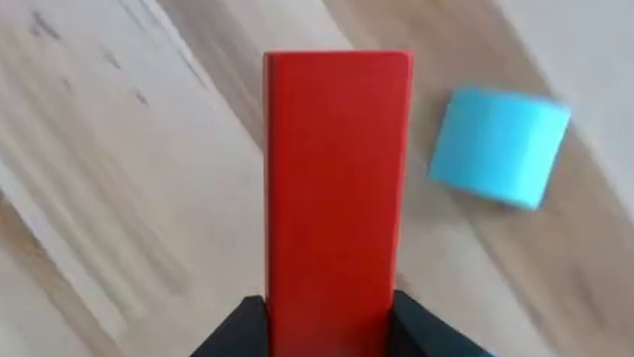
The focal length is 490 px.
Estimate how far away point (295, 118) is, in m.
0.08
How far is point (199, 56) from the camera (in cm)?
16.4
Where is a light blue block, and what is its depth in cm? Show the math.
Position in the image: (502, 143)
Endpoints: (442, 123), (555, 161)
Size in pixels = sqrt((555 - 442)^2 + (161 - 123)^2) = 119 px
True size ≈ 3.5 cm
Depth = focal length * true size / size in pixels = 490 * 3.5 / 119 = 14.4 cm
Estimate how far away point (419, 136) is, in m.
0.16
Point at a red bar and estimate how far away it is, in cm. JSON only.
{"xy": [335, 231], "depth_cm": 8.5}
